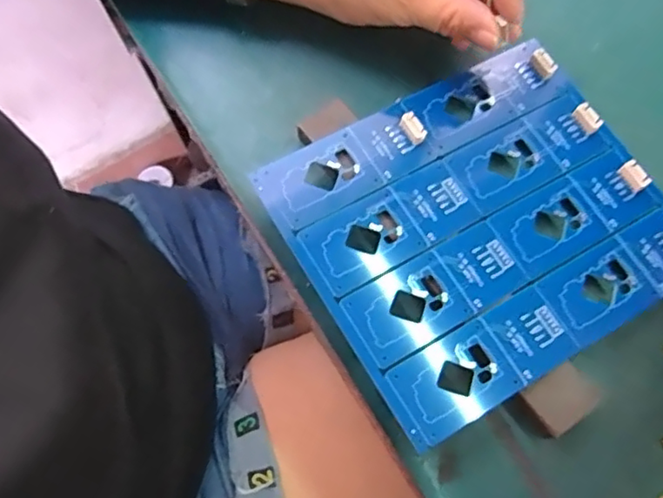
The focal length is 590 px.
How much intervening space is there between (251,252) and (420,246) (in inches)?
7.70

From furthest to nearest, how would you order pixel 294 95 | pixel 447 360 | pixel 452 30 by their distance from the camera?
pixel 294 95, pixel 452 30, pixel 447 360

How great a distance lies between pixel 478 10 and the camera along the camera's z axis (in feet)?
0.996

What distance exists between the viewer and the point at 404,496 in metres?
0.391

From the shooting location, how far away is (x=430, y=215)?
1.002 ft

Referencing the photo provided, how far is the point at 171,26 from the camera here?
0.370 m

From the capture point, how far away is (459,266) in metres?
0.294

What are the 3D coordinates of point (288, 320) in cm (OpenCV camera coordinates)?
(-3.4, 5.8, 46.7)

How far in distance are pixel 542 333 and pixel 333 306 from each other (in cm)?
10.2

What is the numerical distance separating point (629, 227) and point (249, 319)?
0.269 meters

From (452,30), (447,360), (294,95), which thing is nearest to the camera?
(447,360)

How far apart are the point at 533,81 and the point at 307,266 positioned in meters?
0.175

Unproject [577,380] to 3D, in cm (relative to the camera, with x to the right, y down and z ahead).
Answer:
(11.7, 6.3, 27.7)

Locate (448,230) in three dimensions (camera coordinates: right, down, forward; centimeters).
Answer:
(6.0, -0.9, 30.3)

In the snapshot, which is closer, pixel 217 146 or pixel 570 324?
pixel 570 324

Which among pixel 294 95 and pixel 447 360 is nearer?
pixel 447 360

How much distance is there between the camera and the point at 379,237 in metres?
0.299

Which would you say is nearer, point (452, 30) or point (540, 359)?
point (540, 359)

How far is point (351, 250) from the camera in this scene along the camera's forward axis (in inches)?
11.54

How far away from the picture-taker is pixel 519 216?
311mm

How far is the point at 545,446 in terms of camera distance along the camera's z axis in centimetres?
28.5

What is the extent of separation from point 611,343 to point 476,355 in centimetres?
8.1
